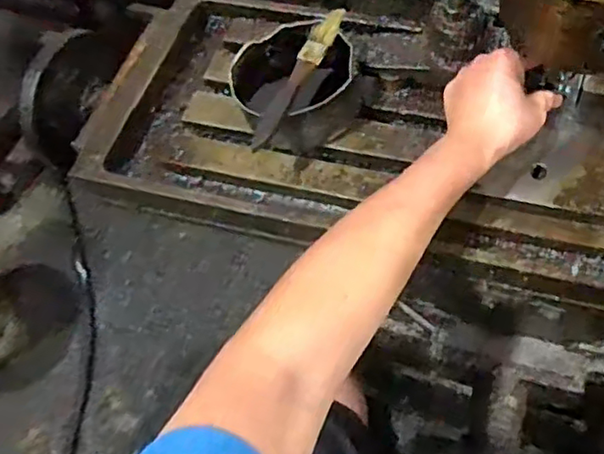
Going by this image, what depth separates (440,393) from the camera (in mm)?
1214

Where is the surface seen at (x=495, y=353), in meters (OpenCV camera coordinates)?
(0.197, 0.121, 0.619)

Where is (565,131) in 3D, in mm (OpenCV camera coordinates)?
(225, -81, 486)

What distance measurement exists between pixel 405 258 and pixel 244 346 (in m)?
0.12

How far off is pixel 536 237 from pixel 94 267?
127.6cm

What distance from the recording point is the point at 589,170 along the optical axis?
1.537 ft

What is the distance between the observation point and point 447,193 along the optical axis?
41.3cm

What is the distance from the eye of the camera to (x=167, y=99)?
2.096ft

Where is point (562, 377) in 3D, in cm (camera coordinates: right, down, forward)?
(25.7, 14.2, 59.8)

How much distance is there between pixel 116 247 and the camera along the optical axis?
161.7 centimetres

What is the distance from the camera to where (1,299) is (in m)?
1.49

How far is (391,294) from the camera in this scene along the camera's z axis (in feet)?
1.30

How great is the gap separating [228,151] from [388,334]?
28.6cm

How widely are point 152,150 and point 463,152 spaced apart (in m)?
0.33

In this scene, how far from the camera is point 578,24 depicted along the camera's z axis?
0.35 meters

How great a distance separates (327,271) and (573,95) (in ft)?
0.93

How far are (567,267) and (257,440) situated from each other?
0.896 feet

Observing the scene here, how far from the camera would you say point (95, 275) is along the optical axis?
5.138ft
